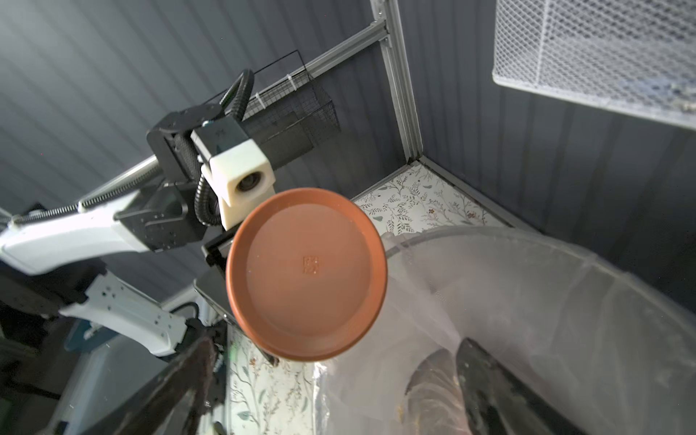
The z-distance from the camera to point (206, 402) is 532 mm.
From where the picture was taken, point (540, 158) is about 429 mm away.
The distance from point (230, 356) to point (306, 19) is 772 mm.
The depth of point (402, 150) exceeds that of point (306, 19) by 276 mm.
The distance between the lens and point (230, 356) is 597 mm.
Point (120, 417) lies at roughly 60 mm from the camera.
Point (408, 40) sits 604 mm from the camera.
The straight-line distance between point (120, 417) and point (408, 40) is 743 mm.
